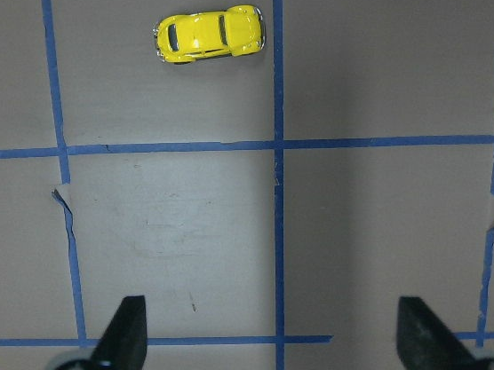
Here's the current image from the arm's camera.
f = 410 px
fingertip distance (the yellow beetle car @ (x=233, y=32))	0.31 meters.
